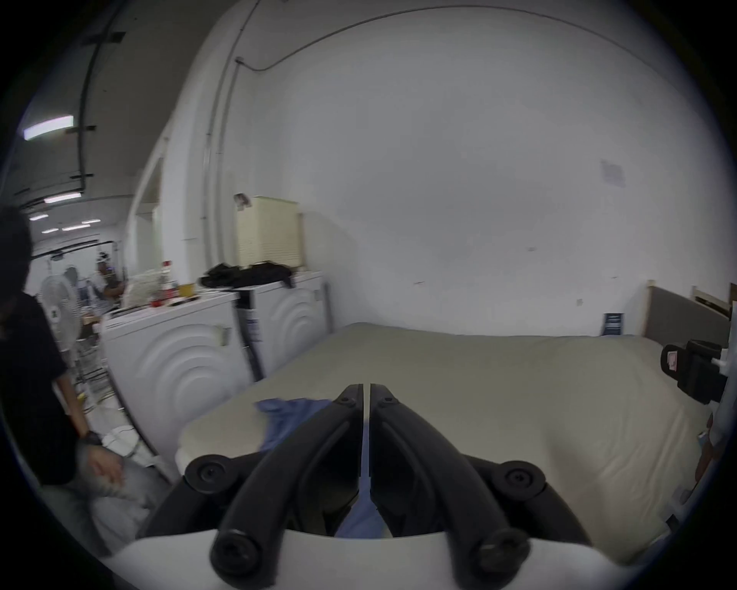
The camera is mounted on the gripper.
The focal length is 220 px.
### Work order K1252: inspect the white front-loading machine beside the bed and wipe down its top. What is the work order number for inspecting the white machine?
K1252

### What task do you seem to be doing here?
Picking up or handling a blue cloth on a bed.

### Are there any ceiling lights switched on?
Yes, several are on.

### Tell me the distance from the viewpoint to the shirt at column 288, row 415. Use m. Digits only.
0.551

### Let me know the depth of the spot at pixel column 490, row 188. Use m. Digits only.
0.960

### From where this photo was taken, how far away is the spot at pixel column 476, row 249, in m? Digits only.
1.065

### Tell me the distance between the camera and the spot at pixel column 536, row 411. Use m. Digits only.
0.449

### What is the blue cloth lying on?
The blue cloth is lying on the bed.

